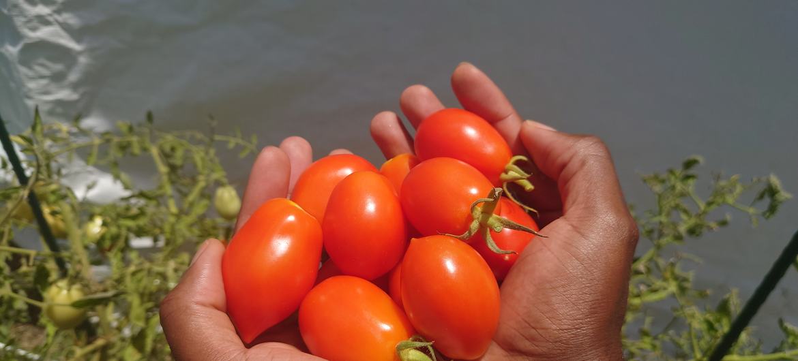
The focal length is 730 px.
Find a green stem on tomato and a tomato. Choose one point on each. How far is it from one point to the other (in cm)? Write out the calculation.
Green stem on tomato: pixel (490, 221), depth ≈ 32.9 cm
Tomato: pixel (270, 265), depth ≈ 32.8 cm
Offset across the image ≈ 10.1 cm
Depth offset = 32.9 − 32.8 = 0.1 cm
Total distance = √(offset across the image² + depth offset²) = √(10.1² + 0.1²) = 10.1 cm
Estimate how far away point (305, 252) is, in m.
0.34
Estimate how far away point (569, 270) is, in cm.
34.5
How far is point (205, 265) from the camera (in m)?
0.35
